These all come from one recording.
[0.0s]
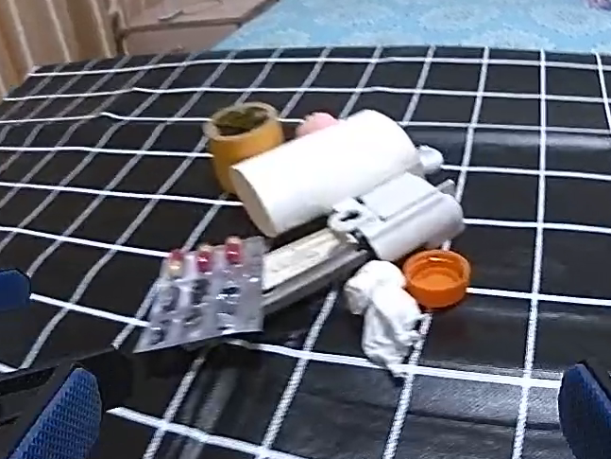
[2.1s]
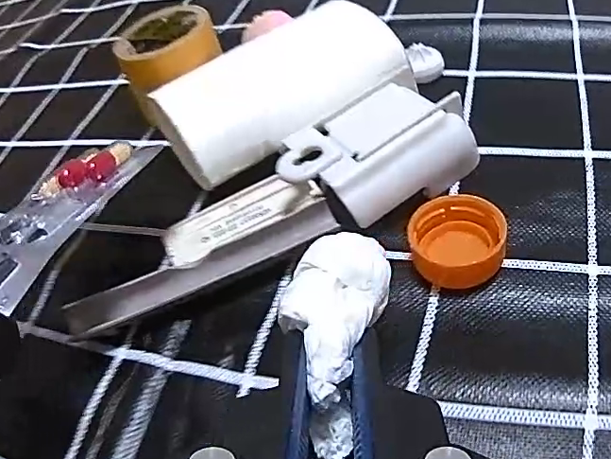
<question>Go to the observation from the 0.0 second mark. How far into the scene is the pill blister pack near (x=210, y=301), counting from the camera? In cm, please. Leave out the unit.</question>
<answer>27.3</answer>
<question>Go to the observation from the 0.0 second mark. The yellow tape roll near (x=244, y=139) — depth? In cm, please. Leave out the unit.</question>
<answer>33.9</answer>
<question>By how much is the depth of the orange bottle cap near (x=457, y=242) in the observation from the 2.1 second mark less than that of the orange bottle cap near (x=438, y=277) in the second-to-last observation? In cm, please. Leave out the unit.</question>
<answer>9.5</answer>
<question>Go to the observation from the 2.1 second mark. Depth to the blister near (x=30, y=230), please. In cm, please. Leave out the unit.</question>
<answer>16.6</answer>
